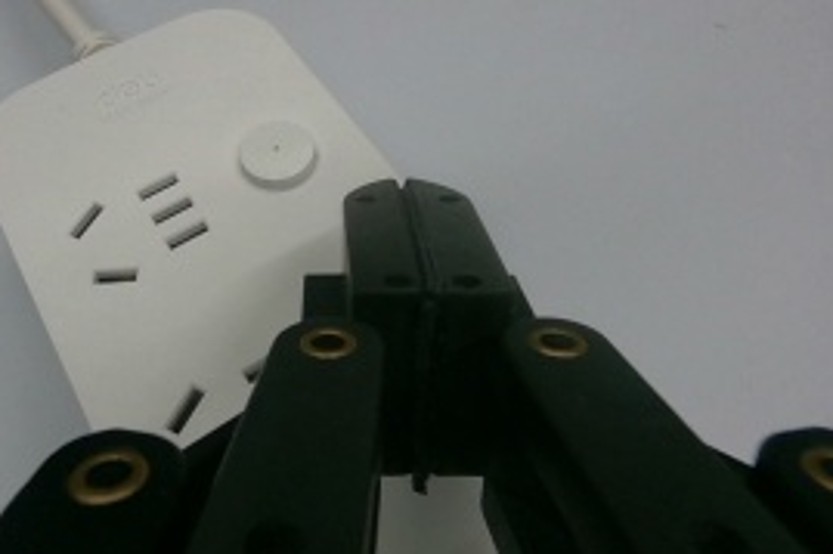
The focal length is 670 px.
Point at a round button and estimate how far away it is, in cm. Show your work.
Pixel: (277, 153)
Edge pixels: (239, 153), (314, 153)
Size in pixels = 314 − 239 = 75 px
Physical size ≈ 1.4 cm
Distance from the camera = focal length × physical size / size in pixels = 670 × 1.4 / 75 = 12.5 cm
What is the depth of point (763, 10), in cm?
18.9
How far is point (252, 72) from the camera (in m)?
0.140
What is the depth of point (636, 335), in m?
0.143
